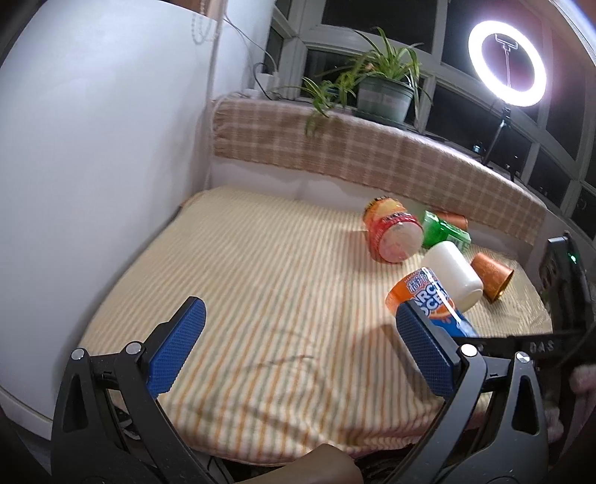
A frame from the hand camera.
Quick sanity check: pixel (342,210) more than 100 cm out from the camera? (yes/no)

no

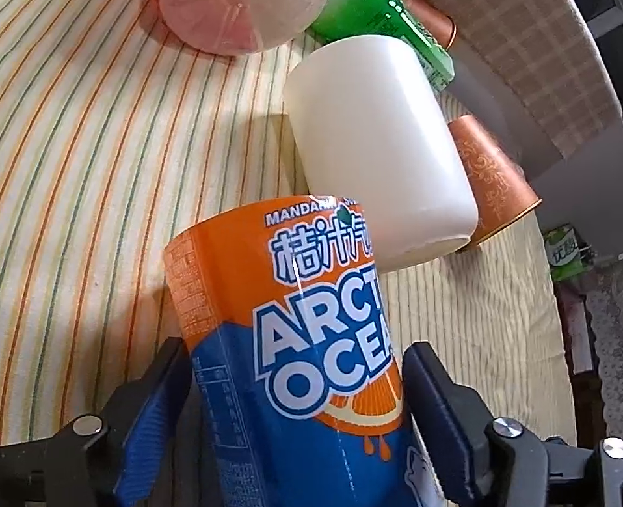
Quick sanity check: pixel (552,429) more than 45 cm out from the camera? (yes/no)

no

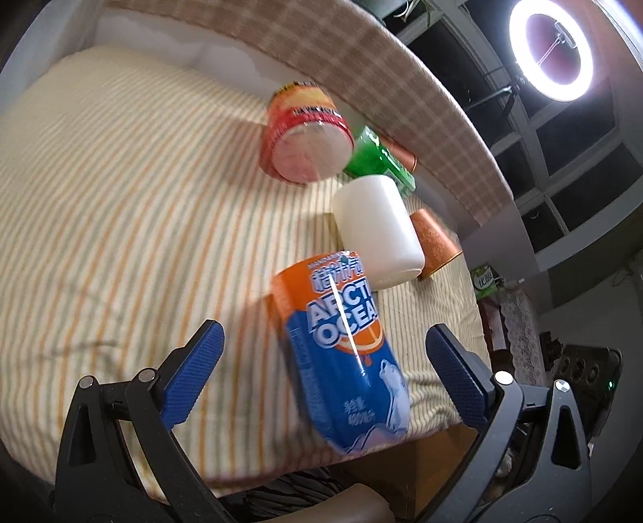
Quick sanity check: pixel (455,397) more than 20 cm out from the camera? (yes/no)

no

